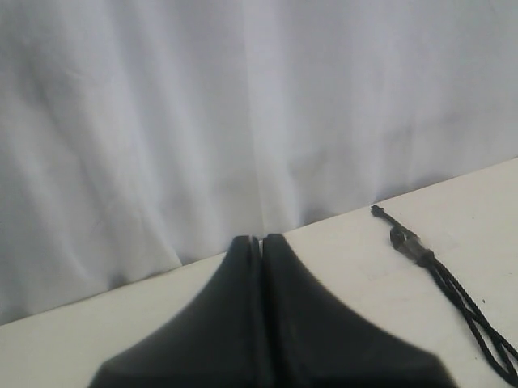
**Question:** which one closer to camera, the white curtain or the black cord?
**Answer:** the white curtain

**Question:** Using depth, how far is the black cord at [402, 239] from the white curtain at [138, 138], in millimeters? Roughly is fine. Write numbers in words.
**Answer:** three hundred eighty-seven millimetres

